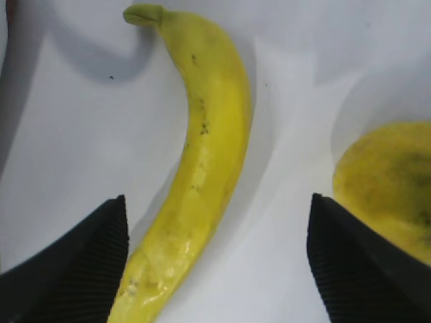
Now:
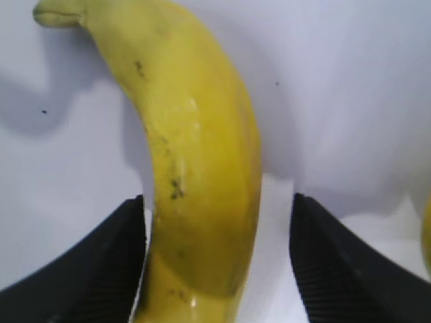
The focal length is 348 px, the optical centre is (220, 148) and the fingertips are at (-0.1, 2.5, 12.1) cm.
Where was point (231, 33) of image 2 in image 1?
[244, 45]
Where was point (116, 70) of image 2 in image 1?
[178, 57]
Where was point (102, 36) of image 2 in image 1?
[170, 36]
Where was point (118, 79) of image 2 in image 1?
[177, 63]
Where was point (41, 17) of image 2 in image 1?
[129, 17]
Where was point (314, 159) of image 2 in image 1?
[284, 137]
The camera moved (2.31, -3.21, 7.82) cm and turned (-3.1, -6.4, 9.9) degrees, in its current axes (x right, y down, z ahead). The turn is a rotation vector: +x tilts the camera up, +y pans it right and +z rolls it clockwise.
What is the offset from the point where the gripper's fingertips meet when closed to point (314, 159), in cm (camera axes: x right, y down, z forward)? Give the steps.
Same point in image 1: (284, 137)
Lens distortion: small
Corrected for the turn = (284, 137) rotated by (3.1, 6.4, -9.9) degrees = (321, 103)
Shift in y = 103 - 159 = -56 px
Pixels from centre = 103 - 148 = -45 px
Depth = (focal length · move down - pixels from centre · move ahead) / shift = (348 · (-3.21) - (-45) · 7.82) / (-56) = (-1117.08 - (-351.9)) / (-56) = -765.18 / (-56) = 13.7 cm
Right of the camera = (x - centre x) · depth / focal length = (314 - 220) · 13.7 / 348 = 3.7 cm
Down from the camera = (y - centre y) · depth / focal length = (159 - 148) · 13.7 / 348 = 0.4 cm
Offset = (right, down, depth) - fingertips = (3.7, 0.4, 13.7) - (-0.1, 2.5, 12.1) = (3.8, -2.1, 1.6) cm
Would the fingertips close on that exact spot? no
